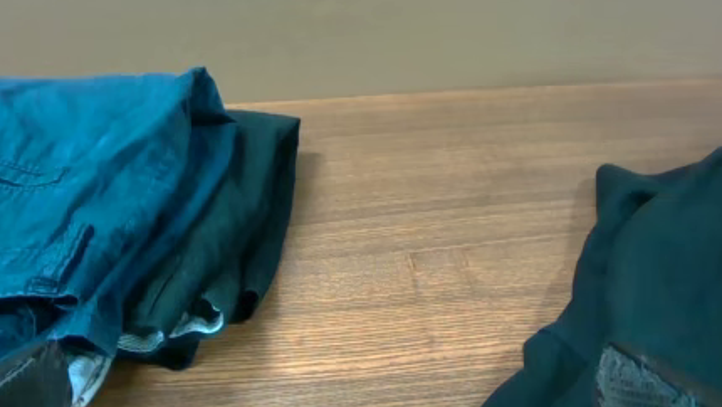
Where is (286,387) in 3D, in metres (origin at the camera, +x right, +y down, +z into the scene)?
(-0.040, 0.098, 0.296)

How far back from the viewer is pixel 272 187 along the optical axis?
0.392m

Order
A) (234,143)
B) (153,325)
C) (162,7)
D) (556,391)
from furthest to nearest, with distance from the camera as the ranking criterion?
1. (162,7)
2. (234,143)
3. (556,391)
4. (153,325)

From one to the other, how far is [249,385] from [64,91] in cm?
22.8

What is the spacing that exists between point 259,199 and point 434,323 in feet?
0.448

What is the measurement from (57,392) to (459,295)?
0.286 meters

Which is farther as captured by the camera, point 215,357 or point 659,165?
point 659,165

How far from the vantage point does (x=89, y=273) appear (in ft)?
0.774

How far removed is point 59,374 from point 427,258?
30.8cm

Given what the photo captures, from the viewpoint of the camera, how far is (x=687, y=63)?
0.640 metres

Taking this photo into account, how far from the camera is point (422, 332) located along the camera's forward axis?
327 mm

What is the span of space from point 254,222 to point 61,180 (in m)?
0.118

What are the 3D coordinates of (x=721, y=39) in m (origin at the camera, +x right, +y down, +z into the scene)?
(0.412, -0.188, 0.628)

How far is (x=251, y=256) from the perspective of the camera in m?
0.346

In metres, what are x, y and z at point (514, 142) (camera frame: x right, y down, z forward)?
(0.144, -0.058, 0.519)

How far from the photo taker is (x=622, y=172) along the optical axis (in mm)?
443

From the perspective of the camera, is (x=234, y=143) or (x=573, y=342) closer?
(x=573, y=342)

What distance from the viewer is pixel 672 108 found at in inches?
22.75

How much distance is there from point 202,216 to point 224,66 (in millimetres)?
310

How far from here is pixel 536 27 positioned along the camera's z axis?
23.37 inches

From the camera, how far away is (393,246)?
0.394 meters

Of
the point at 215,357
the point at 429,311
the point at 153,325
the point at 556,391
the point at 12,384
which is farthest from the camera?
the point at 429,311

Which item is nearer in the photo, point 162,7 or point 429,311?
point 429,311
